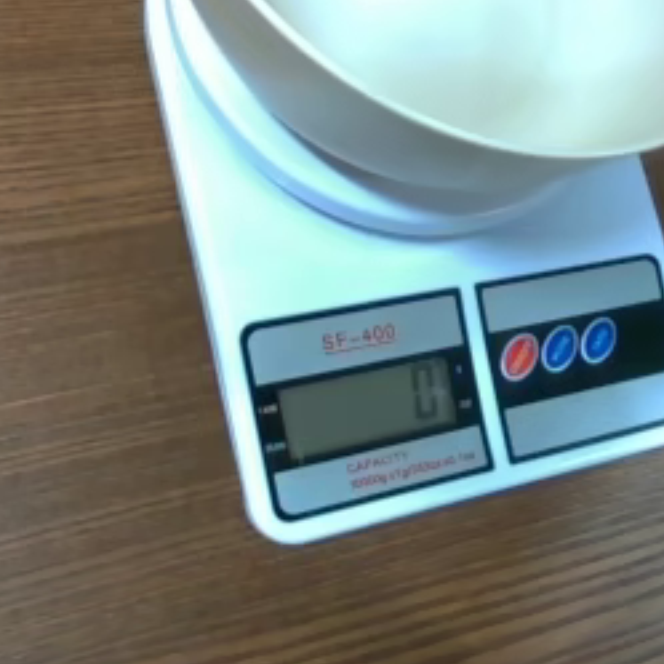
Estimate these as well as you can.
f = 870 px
* **the display_width (centimetres):** 2
* **the display end-to-end length (centimetres):** 5
* **the display @ 388,404 distance from the scale @ 454,348 (centimetres):** 3
* **the display depth from viewpoint (centimetres):** 25
